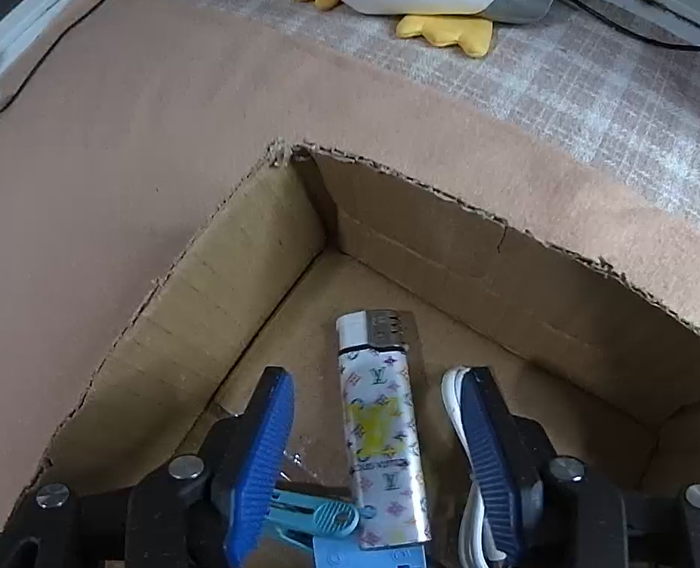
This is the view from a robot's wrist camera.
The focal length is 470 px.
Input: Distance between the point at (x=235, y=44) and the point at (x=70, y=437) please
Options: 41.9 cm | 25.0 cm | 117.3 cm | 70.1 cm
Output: 25.0 cm
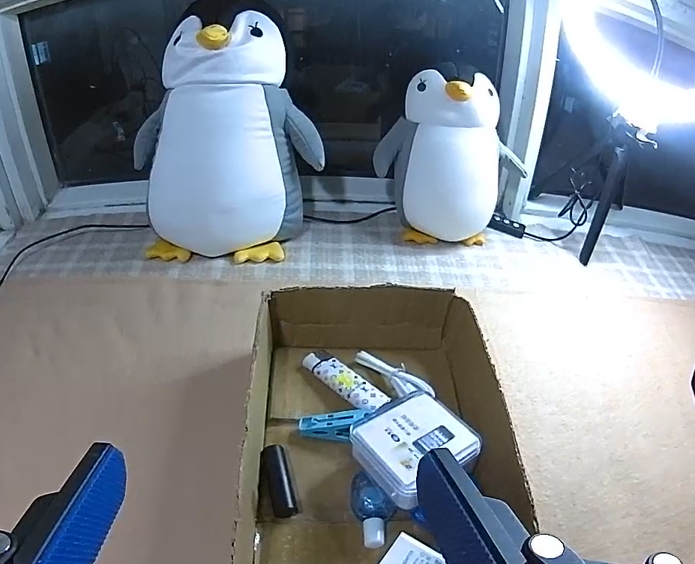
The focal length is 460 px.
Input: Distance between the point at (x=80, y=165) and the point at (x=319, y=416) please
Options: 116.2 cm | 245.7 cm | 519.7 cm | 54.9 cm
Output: 54.9 cm
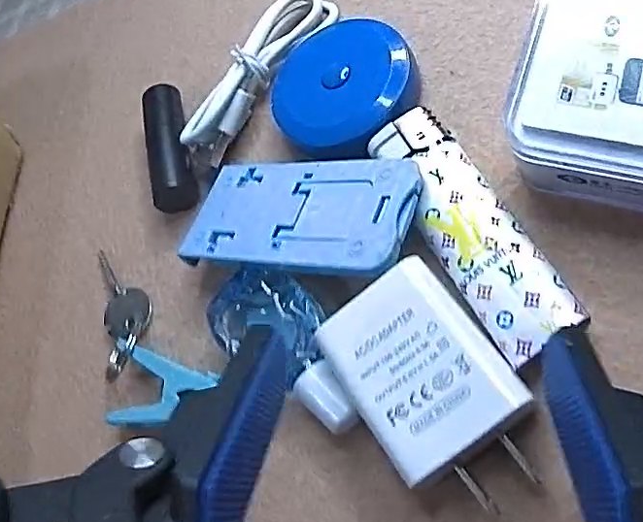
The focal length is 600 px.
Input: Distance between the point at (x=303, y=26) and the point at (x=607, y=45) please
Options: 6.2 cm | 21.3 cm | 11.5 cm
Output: 11.5 cm
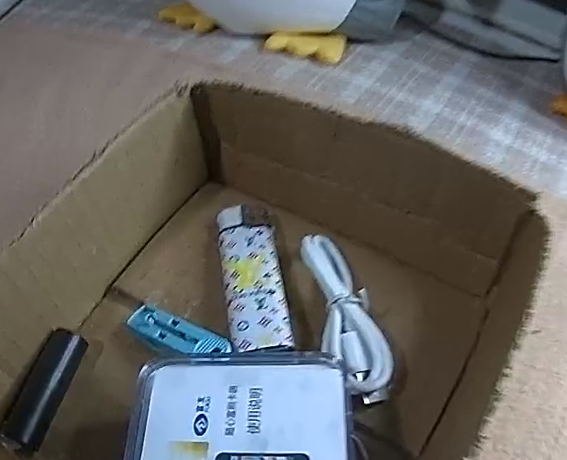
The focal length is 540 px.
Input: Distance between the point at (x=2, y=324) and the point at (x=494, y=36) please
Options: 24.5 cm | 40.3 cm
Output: 40.3 cm
